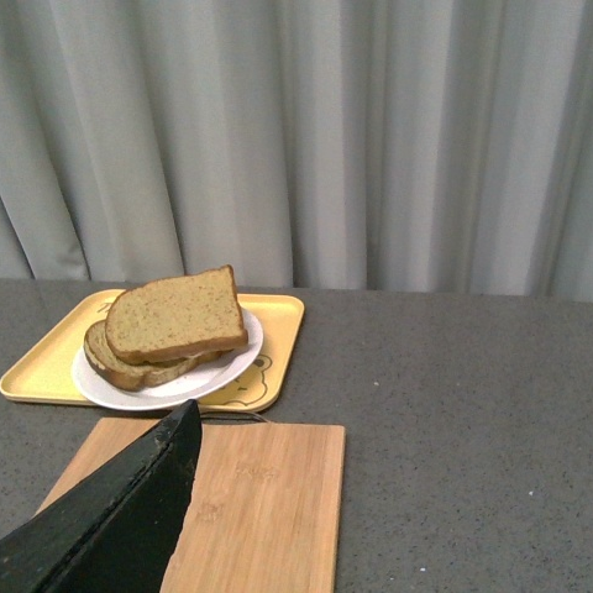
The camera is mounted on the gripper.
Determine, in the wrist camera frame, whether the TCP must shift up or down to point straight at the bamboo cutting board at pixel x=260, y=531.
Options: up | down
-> down
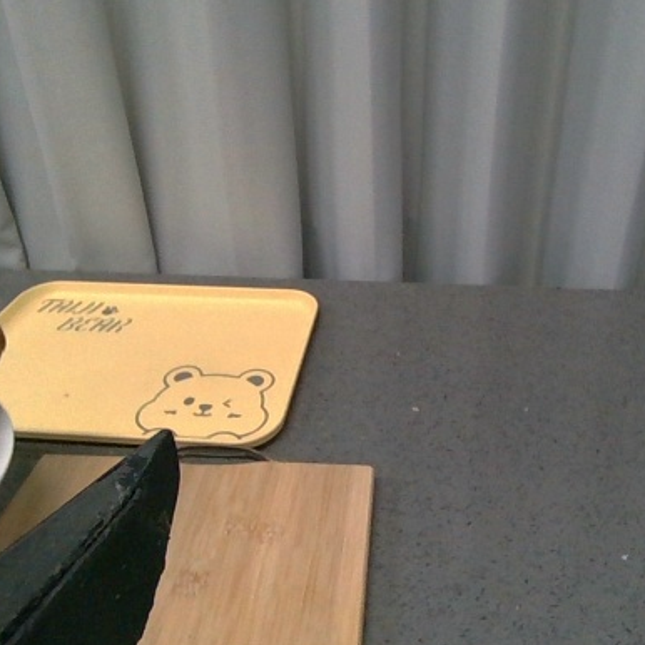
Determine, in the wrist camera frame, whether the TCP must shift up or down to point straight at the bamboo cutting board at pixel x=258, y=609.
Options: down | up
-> down
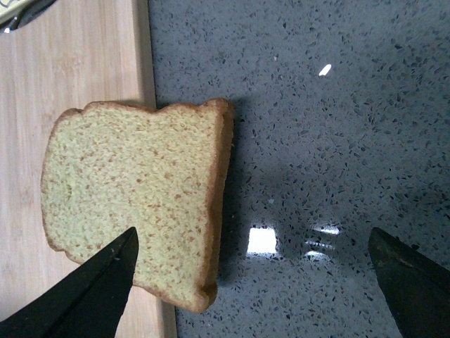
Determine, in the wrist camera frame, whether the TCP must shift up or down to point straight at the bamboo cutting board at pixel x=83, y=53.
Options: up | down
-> up
